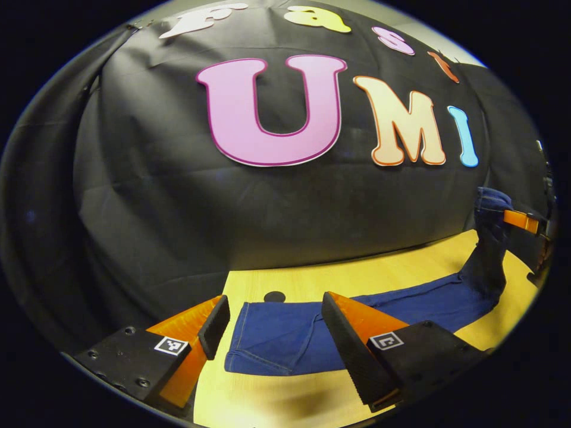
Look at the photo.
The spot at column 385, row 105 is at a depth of 352 mm.
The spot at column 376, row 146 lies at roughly 394 mm from the camera.
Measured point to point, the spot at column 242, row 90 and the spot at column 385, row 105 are 341 mm apart.
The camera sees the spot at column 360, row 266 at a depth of 527 mm.
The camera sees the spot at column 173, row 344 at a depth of 56 mm.
